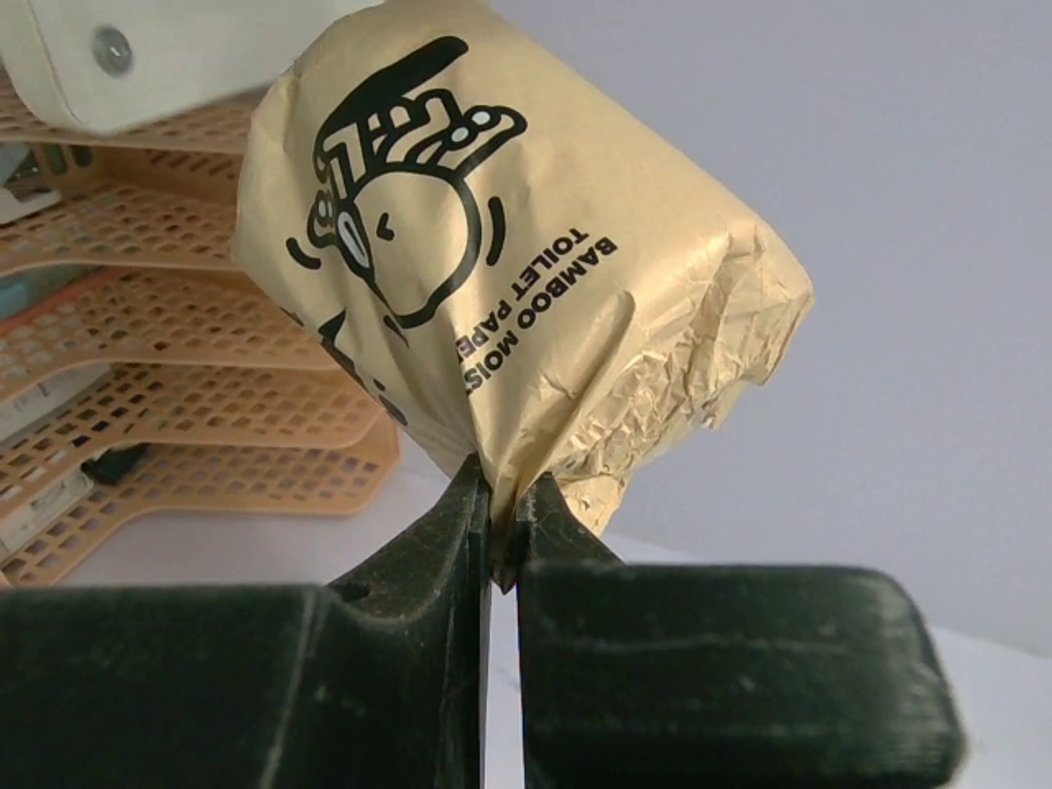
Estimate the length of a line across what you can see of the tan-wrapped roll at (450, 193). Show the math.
True size ≈ 11.6 cm
Opposite edges: (308, 51), (687, 430)
Size in pixels = √((687 - 308)² + (430 - 51)²) = 536 px
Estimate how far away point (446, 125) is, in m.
0.13
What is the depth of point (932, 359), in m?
0.42
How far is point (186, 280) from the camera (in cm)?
55.9
